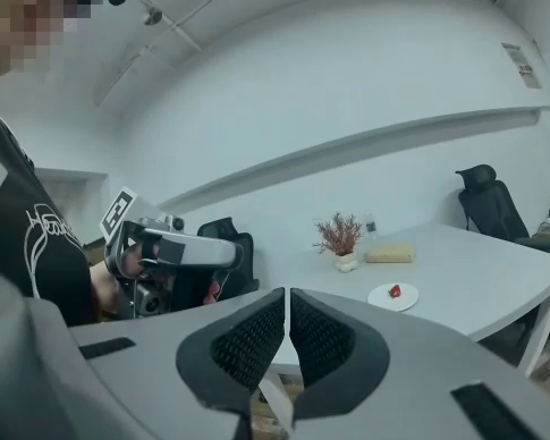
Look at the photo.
From the viewpoint of this photo, the spot at column 133, row 221 is 163 mm away.
The straight-line distance between the spot at column 338, row 67 and the spot at column 441, row 152 is 989 mm.
From the lens, the spot at column 338, row 67 is about 919 mm away.
